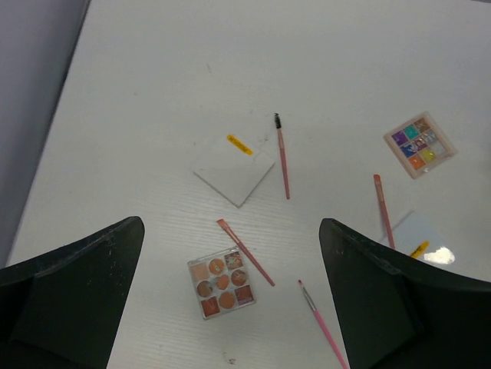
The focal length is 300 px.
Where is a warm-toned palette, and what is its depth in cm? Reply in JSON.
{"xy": [222, 274], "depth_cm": 35.8}
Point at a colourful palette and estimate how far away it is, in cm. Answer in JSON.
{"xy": [418, 144], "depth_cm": 40.2}
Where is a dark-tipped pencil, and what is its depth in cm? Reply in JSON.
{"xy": [283, 158], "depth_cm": 39.6}
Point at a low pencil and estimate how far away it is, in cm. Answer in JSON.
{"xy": [322, 323], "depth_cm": 35.2}
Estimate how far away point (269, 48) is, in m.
0.43
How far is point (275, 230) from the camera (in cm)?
37.6
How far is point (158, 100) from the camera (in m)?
0.41
